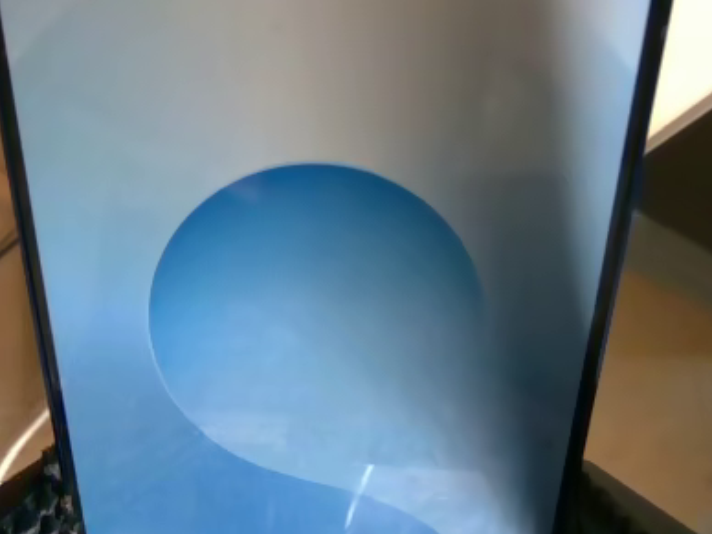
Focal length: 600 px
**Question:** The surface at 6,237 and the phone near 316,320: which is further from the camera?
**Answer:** surface at 6,237

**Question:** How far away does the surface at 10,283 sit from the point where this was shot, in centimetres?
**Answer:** 40.6

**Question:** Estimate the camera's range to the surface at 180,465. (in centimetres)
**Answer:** 8.7

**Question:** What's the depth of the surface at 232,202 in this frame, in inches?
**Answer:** 2.9

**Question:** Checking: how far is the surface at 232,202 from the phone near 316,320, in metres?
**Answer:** 0.019

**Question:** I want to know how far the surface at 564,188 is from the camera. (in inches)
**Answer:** 2.9

